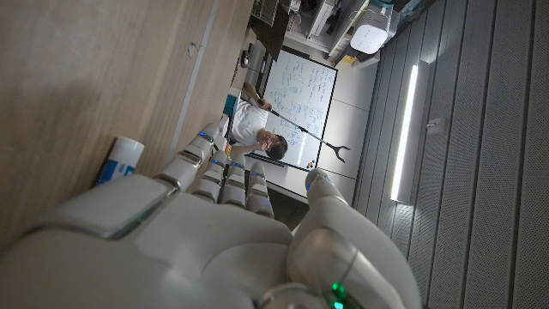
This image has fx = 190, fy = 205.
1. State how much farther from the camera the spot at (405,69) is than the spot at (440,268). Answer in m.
0.77
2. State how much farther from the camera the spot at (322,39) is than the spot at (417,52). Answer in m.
0.37
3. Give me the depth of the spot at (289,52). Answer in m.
2.15
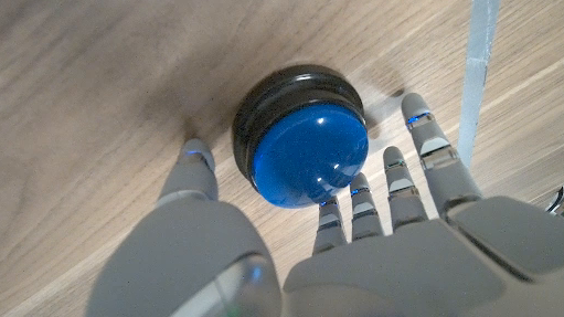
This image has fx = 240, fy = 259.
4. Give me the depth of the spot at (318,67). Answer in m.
0.14
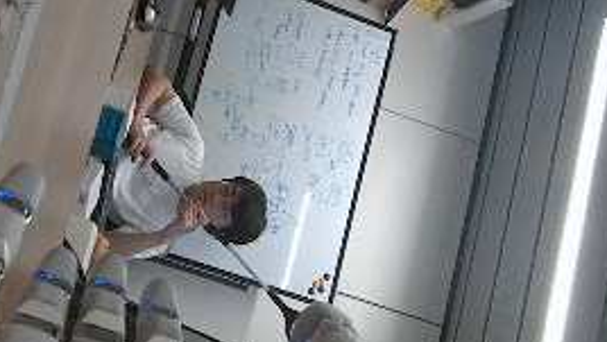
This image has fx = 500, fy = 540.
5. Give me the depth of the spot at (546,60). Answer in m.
2.52
